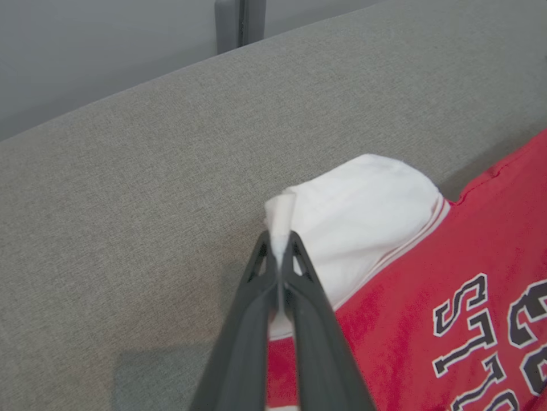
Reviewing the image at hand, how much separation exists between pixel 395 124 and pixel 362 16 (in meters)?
0.164

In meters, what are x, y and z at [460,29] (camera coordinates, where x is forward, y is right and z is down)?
(0.352, 0.246, -0.232)

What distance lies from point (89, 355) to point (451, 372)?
24.8cm

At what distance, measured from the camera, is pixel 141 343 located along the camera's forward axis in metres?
0.175

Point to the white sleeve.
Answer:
(365, 211)

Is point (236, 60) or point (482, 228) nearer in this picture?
point (482, 228)

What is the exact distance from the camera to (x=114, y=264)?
19.1 centimetres

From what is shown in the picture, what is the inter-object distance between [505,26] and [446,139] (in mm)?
268

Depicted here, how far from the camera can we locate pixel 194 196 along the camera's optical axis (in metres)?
0.215

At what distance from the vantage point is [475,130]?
0.280 meters

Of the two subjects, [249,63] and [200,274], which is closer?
[200,274]

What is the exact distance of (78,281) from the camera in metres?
0.185

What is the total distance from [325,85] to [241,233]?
17.2cm

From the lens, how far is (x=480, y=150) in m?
0.271

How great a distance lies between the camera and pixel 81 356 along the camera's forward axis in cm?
16.9

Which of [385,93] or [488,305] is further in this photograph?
[385,93]

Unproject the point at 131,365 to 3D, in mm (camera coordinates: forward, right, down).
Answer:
(170, -88, 99)

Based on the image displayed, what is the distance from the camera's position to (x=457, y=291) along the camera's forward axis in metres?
0.205
